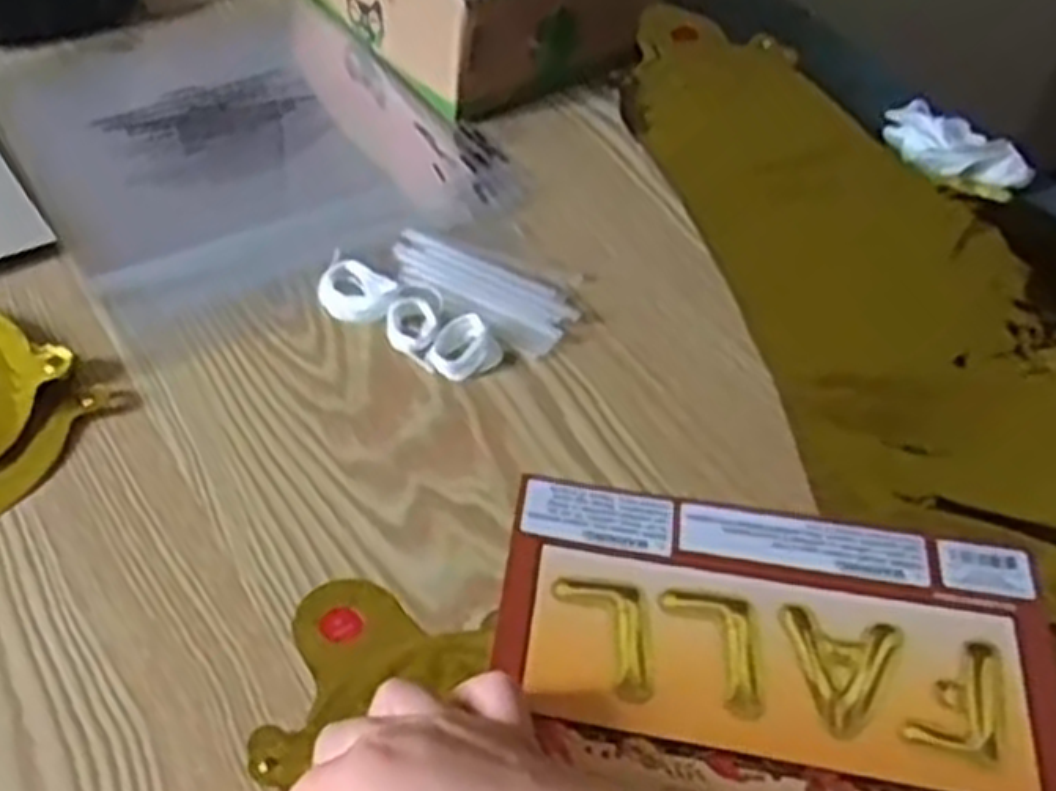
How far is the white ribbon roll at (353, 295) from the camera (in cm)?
53.0
